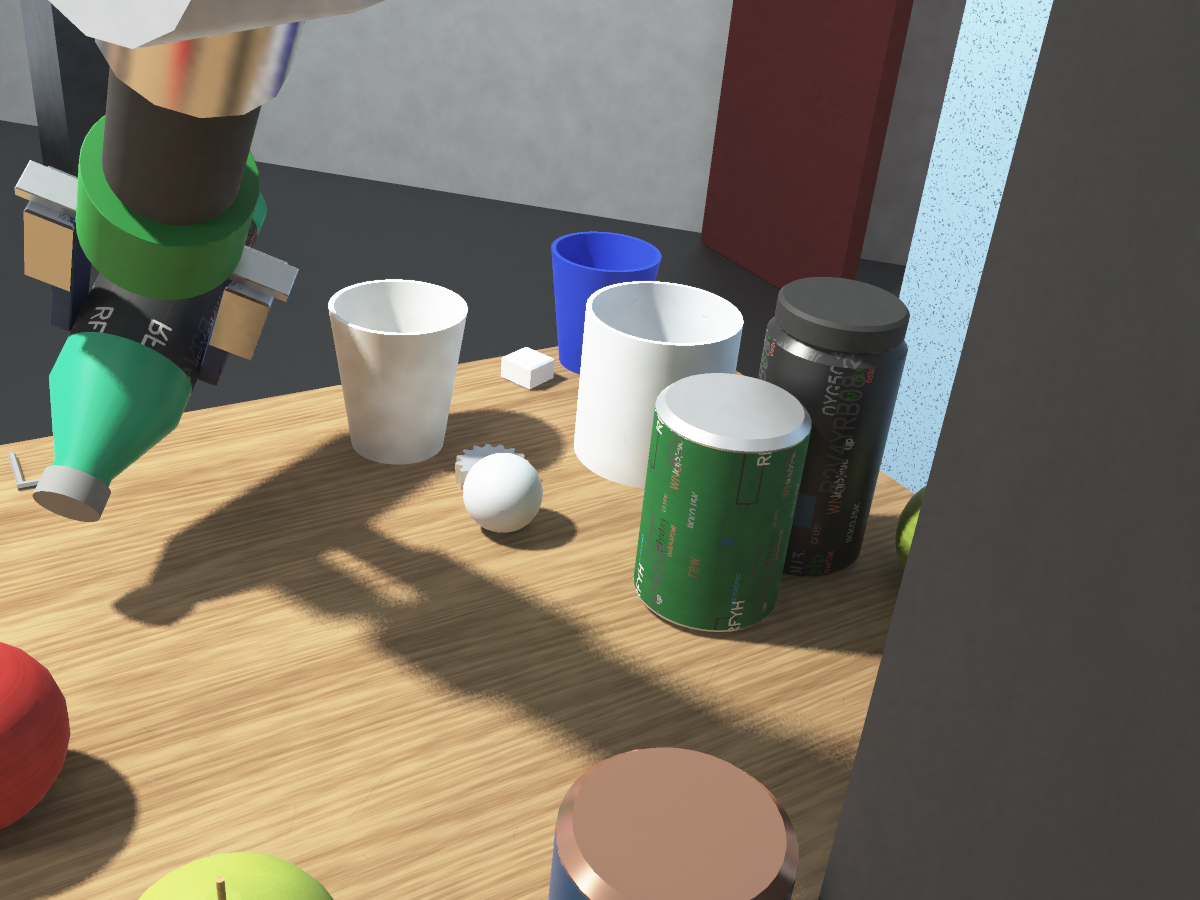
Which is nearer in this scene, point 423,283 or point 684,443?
point 684,443

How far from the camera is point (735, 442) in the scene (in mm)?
541

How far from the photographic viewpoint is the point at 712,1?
294.7cm

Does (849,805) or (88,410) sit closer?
(849,805)

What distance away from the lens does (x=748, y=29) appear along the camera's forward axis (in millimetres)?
2831

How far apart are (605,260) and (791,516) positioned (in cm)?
32.5

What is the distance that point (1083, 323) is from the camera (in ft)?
0.601

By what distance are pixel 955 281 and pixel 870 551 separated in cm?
40.8

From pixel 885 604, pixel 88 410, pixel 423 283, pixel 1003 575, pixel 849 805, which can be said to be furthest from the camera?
pixel 423 283

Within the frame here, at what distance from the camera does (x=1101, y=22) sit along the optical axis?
188 millimetres

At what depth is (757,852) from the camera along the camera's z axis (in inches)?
12.60

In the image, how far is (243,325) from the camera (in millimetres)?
534

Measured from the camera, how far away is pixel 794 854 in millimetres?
324

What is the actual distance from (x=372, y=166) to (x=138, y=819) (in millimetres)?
3062

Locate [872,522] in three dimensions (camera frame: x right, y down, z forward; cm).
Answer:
(15.7, 4.2, 69.9)

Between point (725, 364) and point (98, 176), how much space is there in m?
0.352

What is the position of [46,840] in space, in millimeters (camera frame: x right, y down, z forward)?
(-207, 146, 453)
